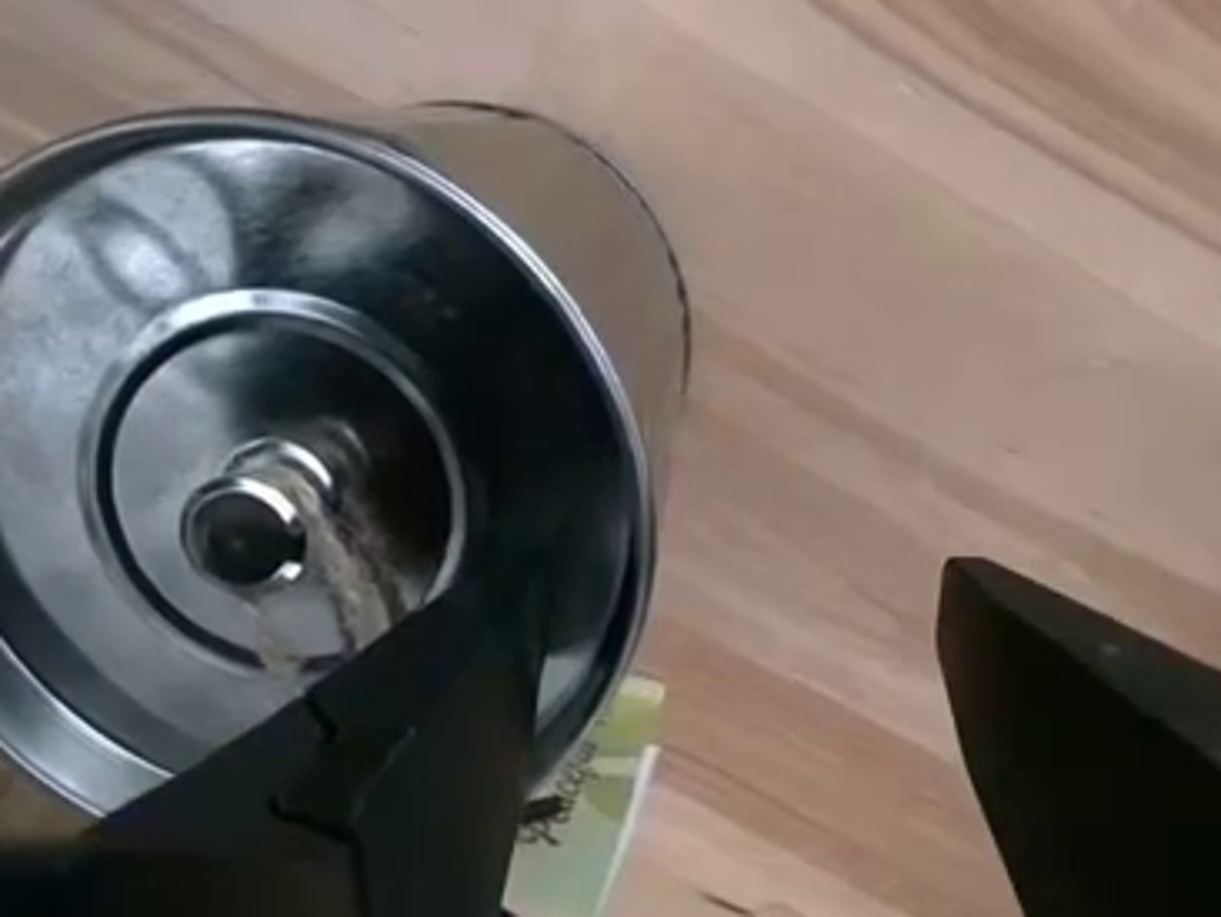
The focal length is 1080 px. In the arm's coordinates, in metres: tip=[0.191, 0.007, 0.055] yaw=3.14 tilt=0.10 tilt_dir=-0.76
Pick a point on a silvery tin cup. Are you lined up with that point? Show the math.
Silvery tin cup: at (251, 461)
Spot straight below the gripper: (747, 402)
Gap right in the picture ≈ -0.048 m
Gap up in the picture ≈ 0.016 m (as if seen from straight overhead; perspective puts the point's pixel below the landing spot)
Picture right, in the arm's axes = (cos(yaw), sin(yaw)) = (cos(3.14), sin(3.14)) = (-1.000, 0.002)
Picture up, in the arm's axes = (-sin(yaw), cos(yaw)) = (-0.002, -1.000)
Move = gap right × picture right + gap up × picture up = -0.048 × (-1.000, 0.002) + 0.016 × (-0.002, -1.000) = (0.048, -0.016) m
Target = tip + move = (0.191, 0.007) + (0.048, -0.016) = (0.239, -0.009) m
Distance to move = √(0.048² + (-0.016)²) = 0.051 m
Lined up (within 0.02 m)? 0.051 ≥ 0.02, so no
